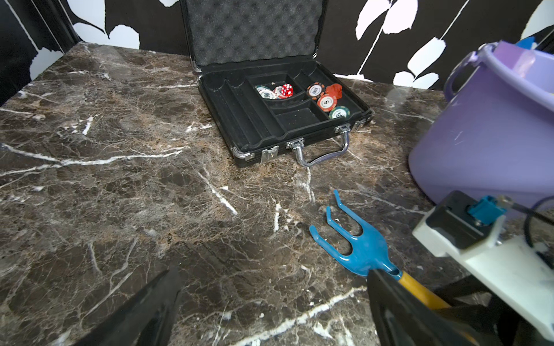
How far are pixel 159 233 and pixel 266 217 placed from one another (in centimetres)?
12.7

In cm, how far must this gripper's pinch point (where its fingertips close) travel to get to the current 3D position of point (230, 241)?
14.8

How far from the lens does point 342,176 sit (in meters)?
0.319

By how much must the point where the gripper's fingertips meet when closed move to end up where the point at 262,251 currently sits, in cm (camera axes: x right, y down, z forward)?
(-1.2, 4.2, 13.4)

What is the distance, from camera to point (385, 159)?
364 mm

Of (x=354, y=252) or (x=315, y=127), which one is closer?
(x=354, y=252)

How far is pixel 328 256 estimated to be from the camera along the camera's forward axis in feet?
0.783

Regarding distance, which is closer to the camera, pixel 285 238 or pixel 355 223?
pixel 285 238

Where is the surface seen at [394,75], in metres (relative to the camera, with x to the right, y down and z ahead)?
(0.364, -0.257, 0.576)

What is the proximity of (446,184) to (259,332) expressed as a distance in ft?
1.032

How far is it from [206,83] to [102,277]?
1.017 feet

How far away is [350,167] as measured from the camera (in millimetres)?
335

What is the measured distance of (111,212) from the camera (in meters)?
0.229

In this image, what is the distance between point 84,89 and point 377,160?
1.770 feet

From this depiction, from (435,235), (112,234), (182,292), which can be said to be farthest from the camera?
(112,234)

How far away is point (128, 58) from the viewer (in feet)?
1.377

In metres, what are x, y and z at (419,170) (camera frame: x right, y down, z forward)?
(0.247, 0.005, 0.325)

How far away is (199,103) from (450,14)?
623 mm

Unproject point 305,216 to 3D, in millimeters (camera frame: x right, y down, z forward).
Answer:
(46, 62, 265)

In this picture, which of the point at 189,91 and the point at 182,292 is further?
the point at 189,91

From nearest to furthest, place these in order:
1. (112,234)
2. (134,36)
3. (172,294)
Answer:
(172,294), (112,234), (134,36)

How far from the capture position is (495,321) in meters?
0.145

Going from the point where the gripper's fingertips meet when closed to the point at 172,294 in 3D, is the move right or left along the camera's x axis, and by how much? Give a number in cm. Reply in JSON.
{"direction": "left", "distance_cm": 4.6}

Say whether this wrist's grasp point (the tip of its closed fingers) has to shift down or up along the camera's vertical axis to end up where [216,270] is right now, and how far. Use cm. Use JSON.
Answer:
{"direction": "down", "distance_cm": 5.4}

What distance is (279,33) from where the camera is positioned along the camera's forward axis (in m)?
0.408

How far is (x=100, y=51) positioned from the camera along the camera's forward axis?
0.420 meters

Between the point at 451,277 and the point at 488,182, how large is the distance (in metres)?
0.123
